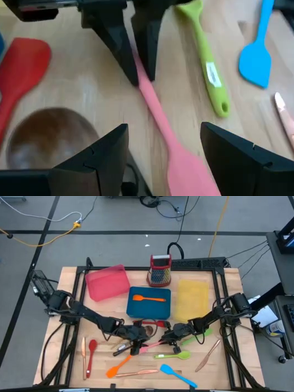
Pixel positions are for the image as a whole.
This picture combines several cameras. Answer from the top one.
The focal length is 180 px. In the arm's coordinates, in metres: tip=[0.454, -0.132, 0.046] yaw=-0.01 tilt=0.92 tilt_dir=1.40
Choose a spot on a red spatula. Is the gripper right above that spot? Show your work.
Red spatula: pixel (15, 86)
Going straight down, the gripper lands at: (147, 150)
Error right in the picture ≈ -0.116 m
Error up in the picture ≈ 0.048 m
Picture right, in the arm's axes = (cos(yaw), sin(yaw)) = (cos(-0.01), sin(-0.01)) = (1.000, -0.010)
Picture up, in the arm's axes = (-sin(yaw), cos(yaw)) = (0.010, 1.000)
Move = error right * picture right + error up * picture up = -0.116 * (1.000, -0.010) + 0.048 * (0.010, 1.000) = (-0.116, 0.049) m
Target = tip + move = (0.454, -0.132) + (-0.116, 0.049) = (0.338, -0.083) m
Length of the move = sqrt((-0.116)^2 + 0.049^2) = 0.126 m
Lined up (within 0.02 m)? 0.126 >= 0.02, so no
